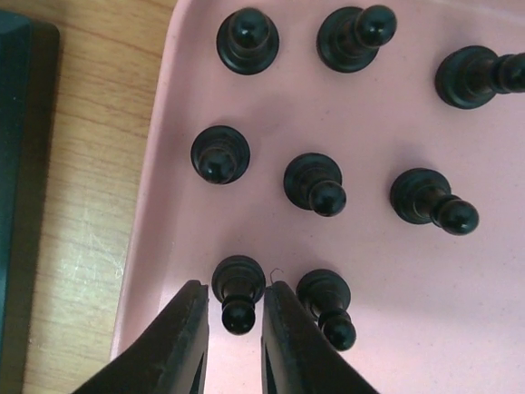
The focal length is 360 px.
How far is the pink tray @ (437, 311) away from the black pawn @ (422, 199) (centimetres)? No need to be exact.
~4 cm

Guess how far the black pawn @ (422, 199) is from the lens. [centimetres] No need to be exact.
~9 cm

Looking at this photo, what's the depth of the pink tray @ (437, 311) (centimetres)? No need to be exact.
~11 cm

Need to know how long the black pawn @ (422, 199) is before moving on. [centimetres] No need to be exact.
~2 cm

